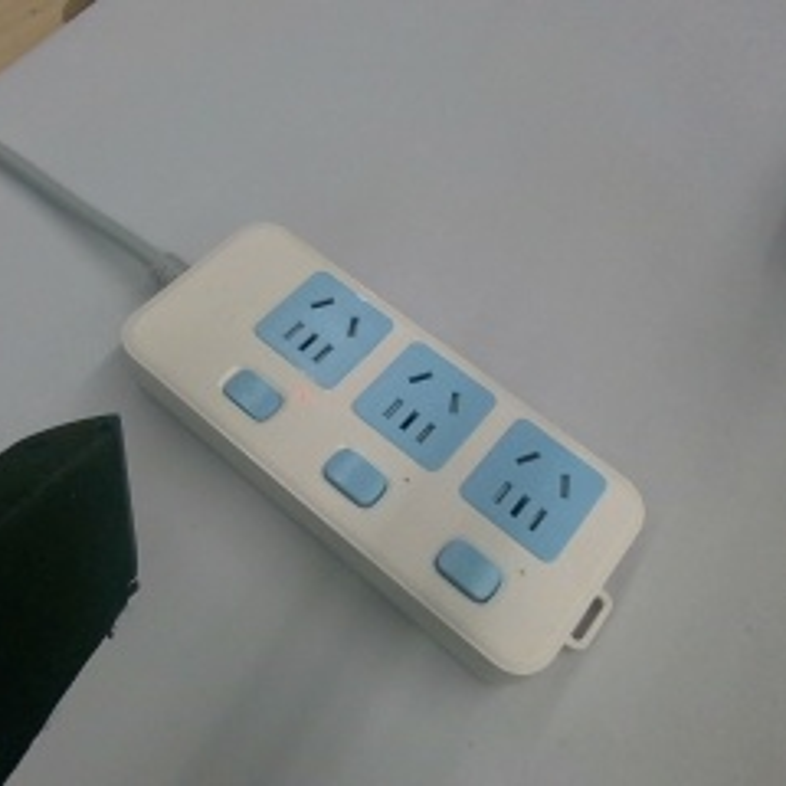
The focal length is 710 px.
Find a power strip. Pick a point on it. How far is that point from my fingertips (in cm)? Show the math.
Where the fingertips would meet: pixel (463, 440), depth ≈ 11.4 cm
Power strip: pixel (414, 466), depth ≈ 21.2 cm
Ahead = object depth − fingertip depth = 21.2 − 11.4 = 9.8 cm
Right of the fingertips ≈ -0.6 cm
Down from the fingertips ≈ 1.4 cm
Distance = √(ahead² + right² + down²) = √(9.8² + (-0.6)² + 1.4²) = 9.9 cm
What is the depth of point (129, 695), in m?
0.20
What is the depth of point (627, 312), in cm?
28.2
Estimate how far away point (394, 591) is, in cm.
20.7
